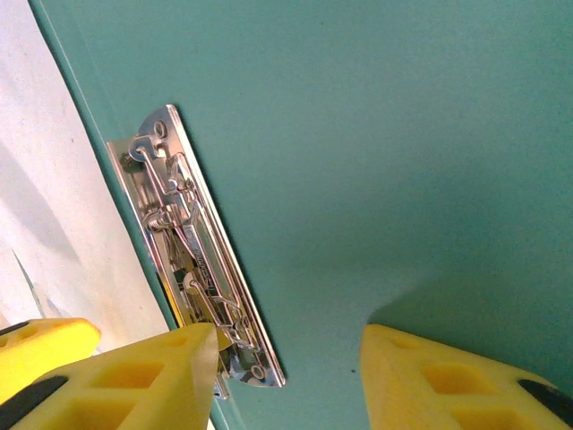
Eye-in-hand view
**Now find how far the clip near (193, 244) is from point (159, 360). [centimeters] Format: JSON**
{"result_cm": 4.9}

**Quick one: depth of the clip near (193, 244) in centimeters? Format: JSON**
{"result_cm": 11.4}

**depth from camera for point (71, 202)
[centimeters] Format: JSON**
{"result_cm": 18.1}

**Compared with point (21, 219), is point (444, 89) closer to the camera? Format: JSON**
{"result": true}

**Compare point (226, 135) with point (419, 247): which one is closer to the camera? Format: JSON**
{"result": "point (419, 247)"}

